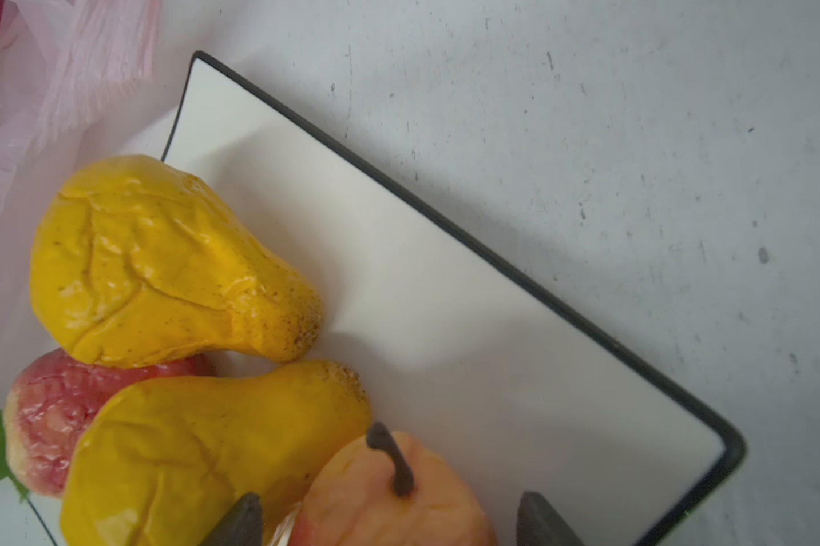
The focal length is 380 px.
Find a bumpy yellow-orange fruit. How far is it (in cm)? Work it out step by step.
Position in the image: (157, 284)
Edges: (172, 167), (179, 357)
Span in pixels = √((179 - 172)² + (357 - 167)²) = 190 px
True span ≈ 5.2 cm
Depth = focal length × true span / span in pixels = 380 × 5.2 / 190 = 10.4 cm
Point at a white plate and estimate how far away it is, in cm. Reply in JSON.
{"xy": [486, 370], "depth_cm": 11.2}
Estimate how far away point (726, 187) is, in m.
0.098
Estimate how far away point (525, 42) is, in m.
0.123
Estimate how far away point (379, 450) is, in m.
0.093
